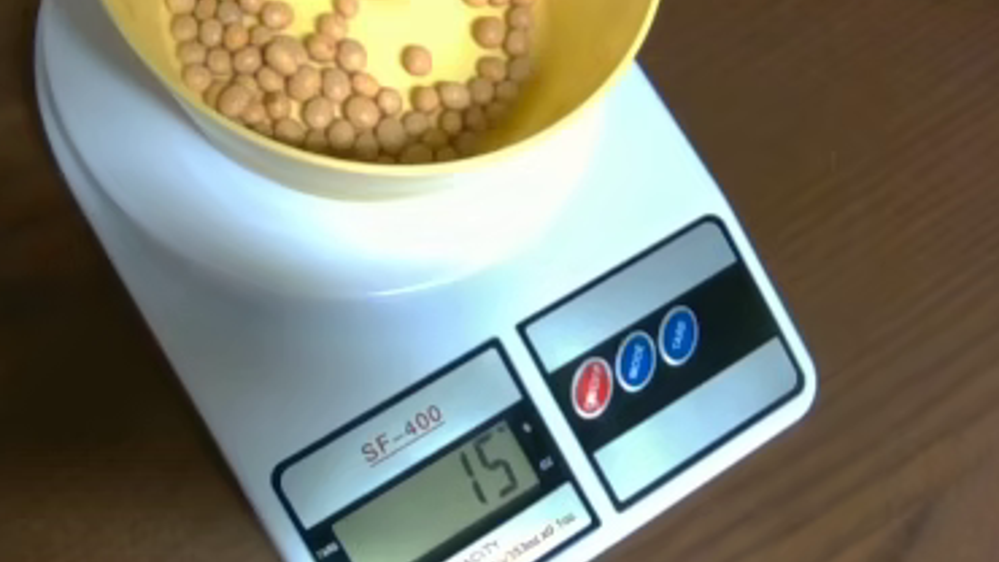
### Length of the display (longest side) in cm? Number only.
5.2

### What's the grasp width for the display in cm? Number only.
1.8

### Distance from the pale yellow bowl at (598,22) to the display at (460,490) in cm? Number only.
11.2

### What distance is the white digital scale from the camera at in cm? Number only.
22.2

